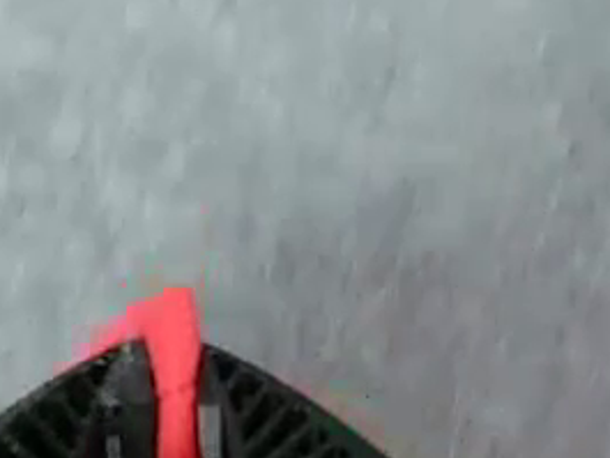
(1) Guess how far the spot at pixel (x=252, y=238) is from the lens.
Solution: 22.3cm
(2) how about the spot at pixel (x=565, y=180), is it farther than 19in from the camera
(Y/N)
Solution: N
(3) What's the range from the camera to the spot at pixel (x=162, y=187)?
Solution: 22.0cm
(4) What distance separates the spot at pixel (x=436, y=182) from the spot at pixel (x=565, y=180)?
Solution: 3.0cm
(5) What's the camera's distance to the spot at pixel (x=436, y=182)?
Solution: 23.3cm
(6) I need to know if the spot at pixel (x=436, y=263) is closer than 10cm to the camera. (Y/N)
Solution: N
